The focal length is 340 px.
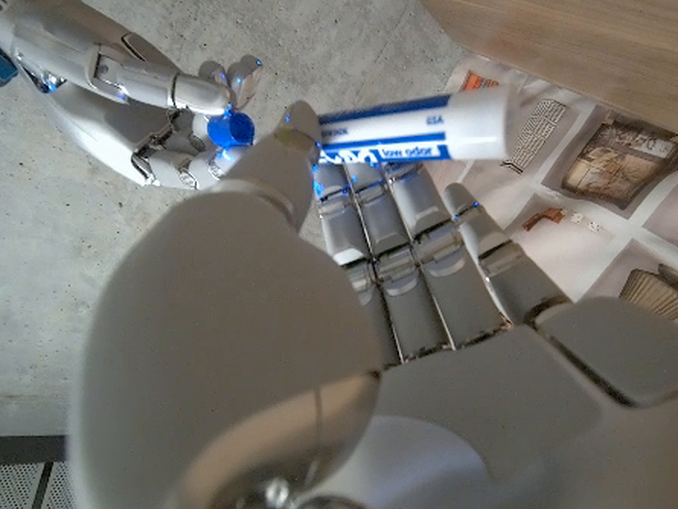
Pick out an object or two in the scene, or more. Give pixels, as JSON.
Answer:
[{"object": "small blue pen cap", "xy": [227, 131]}]

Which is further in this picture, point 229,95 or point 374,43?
point 374,43

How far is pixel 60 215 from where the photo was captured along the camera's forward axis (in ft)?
2.599

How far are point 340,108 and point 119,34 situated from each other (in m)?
0.609

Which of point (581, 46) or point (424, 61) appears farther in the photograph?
point (424, 61)

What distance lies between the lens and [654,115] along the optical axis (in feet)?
1.373

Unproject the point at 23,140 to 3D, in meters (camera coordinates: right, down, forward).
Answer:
(-0.569, -0.188, 0.710)

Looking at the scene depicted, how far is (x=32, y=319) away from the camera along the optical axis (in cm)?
89.3

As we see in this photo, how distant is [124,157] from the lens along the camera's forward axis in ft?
0.839

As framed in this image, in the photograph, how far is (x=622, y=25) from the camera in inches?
13.16

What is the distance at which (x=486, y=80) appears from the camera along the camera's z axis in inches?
29.22

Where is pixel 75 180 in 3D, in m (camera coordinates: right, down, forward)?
(-0.524, -0.135, 0.767)

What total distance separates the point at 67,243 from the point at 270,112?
0.516m

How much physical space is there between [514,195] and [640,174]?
0.650 feet

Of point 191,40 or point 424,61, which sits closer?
point 191,40

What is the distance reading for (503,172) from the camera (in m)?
0.653

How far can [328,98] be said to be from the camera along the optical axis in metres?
0.811

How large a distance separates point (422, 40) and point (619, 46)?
1.681ft
